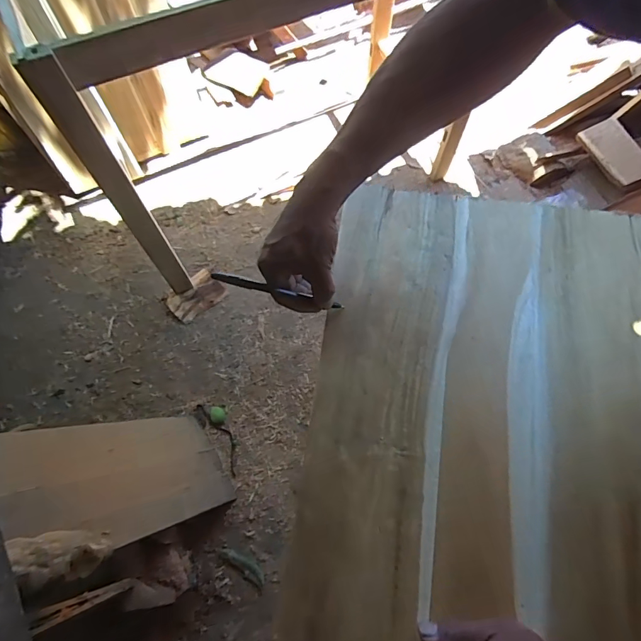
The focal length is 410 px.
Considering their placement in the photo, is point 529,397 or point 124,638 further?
point 124,638

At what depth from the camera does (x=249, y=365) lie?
124.1cm

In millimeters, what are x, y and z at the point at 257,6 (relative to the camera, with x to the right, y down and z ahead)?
(-108, -536, 710)

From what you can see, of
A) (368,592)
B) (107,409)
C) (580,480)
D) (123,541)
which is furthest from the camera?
(107,409)

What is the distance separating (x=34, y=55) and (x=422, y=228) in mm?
627

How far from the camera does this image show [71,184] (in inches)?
56.78

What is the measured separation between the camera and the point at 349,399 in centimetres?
42.4

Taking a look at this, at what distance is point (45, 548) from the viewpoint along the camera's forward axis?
0.574 m

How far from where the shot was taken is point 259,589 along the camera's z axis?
3.351 ft

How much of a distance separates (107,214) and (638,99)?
184.1 centimetres

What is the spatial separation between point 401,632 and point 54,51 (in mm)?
863

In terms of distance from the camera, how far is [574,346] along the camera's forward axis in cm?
44.2

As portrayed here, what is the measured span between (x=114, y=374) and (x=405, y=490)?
109.2cm

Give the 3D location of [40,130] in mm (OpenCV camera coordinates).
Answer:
(-843, -574, 1268)

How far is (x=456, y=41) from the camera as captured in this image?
0.312 m

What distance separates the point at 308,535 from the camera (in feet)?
1.217

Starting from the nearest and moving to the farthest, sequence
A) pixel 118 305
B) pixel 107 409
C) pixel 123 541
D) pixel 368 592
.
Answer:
1. pixel 368 592
2. pixel 123 541
3. pixel 107 409
4. pixel 118 305

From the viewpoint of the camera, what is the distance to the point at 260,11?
718 mm

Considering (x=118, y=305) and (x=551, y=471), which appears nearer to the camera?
(x=551, y=471)

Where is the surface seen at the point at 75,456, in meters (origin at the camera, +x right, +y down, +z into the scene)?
(-0.479, 0.266, 0.819)

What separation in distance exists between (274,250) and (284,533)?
916 millimetres

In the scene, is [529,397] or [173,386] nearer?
[529,397]

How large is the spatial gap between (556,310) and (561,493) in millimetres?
195
